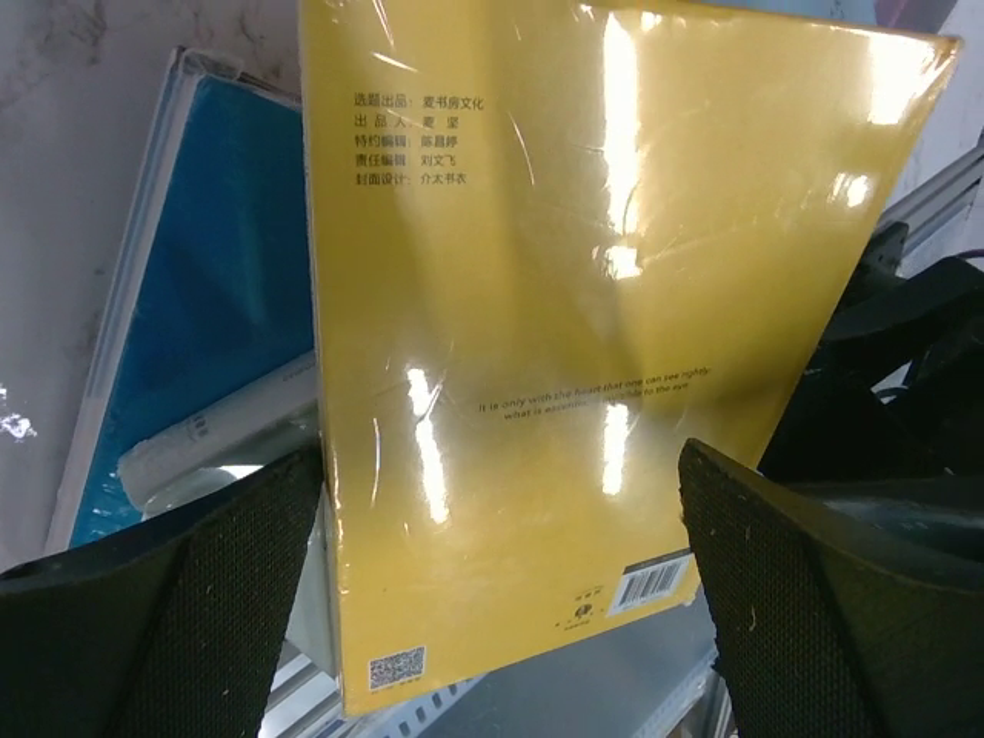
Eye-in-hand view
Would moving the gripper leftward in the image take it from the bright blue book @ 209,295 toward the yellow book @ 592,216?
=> no
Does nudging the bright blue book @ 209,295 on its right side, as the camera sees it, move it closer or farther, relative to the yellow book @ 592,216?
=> farther
